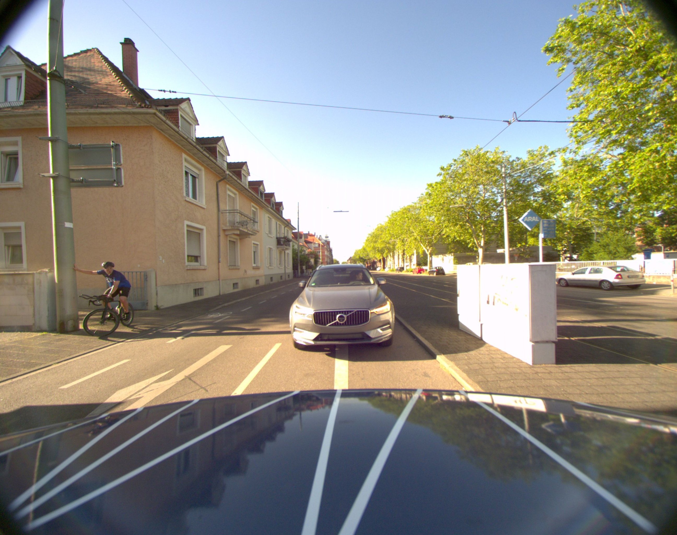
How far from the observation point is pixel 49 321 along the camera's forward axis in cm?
589

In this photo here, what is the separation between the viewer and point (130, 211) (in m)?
9.19

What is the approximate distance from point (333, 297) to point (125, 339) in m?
5.71

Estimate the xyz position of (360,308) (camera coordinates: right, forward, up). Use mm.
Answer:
(366, 4131, -660)

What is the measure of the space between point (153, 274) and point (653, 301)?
20031 mm

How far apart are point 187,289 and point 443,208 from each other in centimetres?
3168

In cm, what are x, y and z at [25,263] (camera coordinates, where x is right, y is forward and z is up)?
(-1224, 925, 27)

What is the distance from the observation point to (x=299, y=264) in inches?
1517

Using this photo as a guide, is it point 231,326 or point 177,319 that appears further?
point 177,319

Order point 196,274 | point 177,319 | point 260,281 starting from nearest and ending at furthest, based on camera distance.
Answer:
point 177,319, point 196,274, point 260,281

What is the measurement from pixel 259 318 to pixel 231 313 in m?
1.88

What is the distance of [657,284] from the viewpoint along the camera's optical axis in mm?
14641

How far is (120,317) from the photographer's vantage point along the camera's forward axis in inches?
262

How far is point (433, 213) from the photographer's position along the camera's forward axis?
33197mm

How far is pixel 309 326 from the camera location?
3.83 metres

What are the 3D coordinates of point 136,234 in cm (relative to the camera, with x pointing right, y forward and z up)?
(-788, 920, 139)

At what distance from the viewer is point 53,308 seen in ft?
19.5

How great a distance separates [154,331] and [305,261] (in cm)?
3183

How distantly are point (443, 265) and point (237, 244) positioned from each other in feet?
139

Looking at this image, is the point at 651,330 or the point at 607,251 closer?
the point at 651,330

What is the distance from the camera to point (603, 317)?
21.7 ft

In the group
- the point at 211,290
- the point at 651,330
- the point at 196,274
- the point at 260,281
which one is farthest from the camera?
the point at 260,281

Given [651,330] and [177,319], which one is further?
[177,319]
